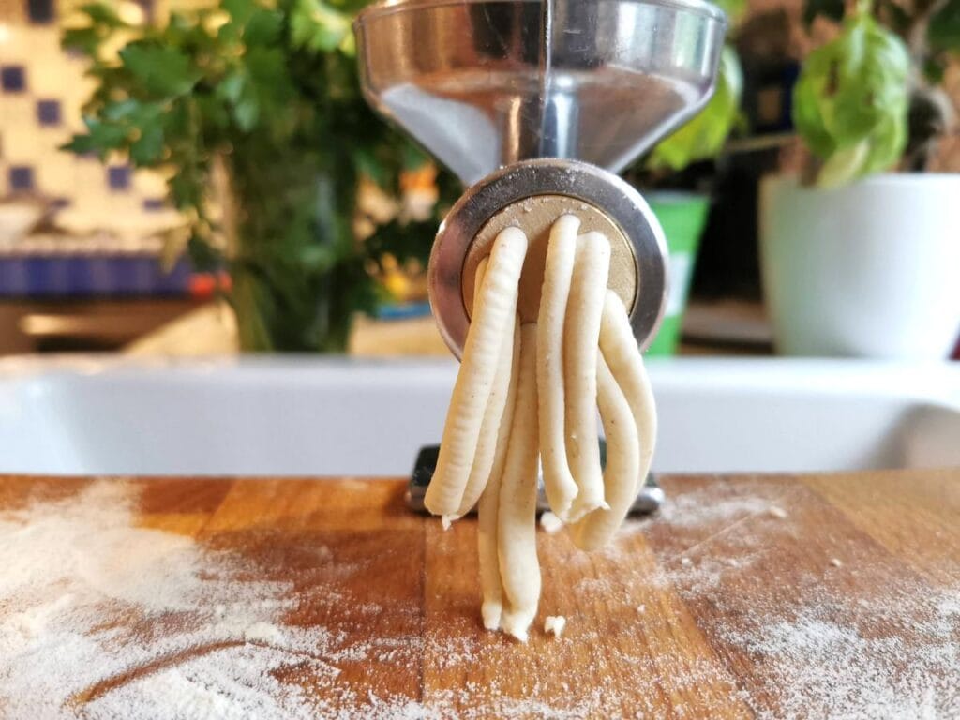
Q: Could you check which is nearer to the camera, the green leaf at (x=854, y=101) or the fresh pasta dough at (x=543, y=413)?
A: The fresh pasta dough.
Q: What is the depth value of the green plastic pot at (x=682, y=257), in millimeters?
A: 670mm, roughly.
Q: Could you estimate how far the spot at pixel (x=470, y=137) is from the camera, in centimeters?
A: Close to 43.5cm.
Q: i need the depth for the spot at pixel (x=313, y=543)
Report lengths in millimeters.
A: 426mm.
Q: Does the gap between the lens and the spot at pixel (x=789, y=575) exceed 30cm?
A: Yes
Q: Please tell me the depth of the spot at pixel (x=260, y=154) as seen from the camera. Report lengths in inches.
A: Approximately 23.4in.
